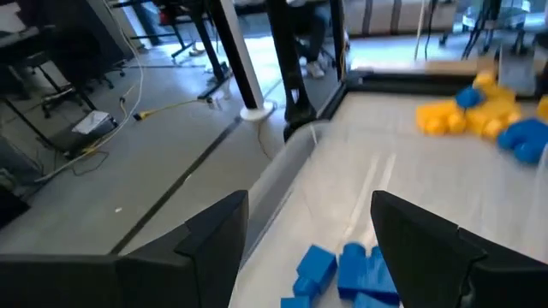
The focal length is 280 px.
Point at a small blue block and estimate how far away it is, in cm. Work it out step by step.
Location: (468, 97)
Edge pixels: (456, 101), (481, 93)
Apparent span = √((481 − 456)² + (101 − 93)²) = 26 px
Real span ≈ 4.3 cm
Depth = focal length × real span / apparent span = 280 × 4.3 / 26 = 46.3 cm
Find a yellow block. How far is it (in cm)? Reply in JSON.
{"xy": [440, 115], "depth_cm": 46.0}
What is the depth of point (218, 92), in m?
2.835
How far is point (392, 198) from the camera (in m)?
0.094
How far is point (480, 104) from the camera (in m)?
0.454
